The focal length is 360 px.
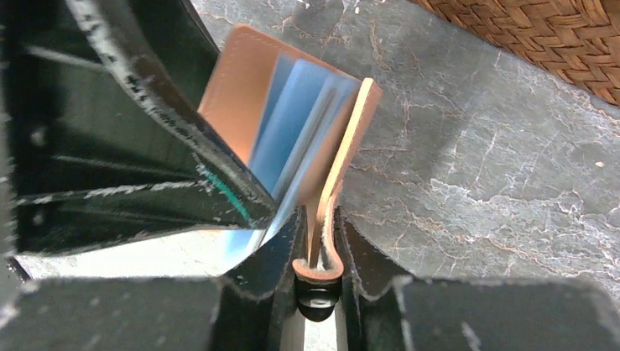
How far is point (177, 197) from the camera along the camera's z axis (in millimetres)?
121

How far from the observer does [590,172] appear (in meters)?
0.165

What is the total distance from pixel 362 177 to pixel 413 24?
88mm

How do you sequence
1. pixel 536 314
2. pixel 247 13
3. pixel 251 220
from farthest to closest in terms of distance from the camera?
1. pixel 247 13
2. pixel 251 220
3. pixel 536 314

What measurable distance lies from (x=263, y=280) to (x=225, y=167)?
0.050 meters

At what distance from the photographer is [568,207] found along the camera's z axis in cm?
16.8

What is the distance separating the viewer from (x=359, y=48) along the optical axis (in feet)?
0.670

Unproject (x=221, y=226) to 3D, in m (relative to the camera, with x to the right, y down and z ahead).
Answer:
(-0.033, 0.019, 0.136)

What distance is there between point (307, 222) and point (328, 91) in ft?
0.162

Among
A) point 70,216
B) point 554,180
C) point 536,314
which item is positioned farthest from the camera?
point 554,180

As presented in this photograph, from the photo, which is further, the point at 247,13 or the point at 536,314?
the point at 247,13

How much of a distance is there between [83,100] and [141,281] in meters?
0.075

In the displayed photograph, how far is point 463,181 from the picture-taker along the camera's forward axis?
184mm

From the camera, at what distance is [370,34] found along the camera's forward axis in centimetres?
20.2

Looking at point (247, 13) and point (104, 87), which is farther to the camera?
point (247, 13)

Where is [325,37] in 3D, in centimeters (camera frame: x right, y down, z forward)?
(1.0, -8.1, 21.1)

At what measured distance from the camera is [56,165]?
3.89 inches

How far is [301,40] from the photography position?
216 millimetres

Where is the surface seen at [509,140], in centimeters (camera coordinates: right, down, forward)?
(10.0, -1.7, 17.7)

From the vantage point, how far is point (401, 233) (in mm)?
195

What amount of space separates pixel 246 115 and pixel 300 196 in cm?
4.1

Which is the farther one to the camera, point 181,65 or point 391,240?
point 391,240

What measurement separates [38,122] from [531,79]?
19.8 centimetres
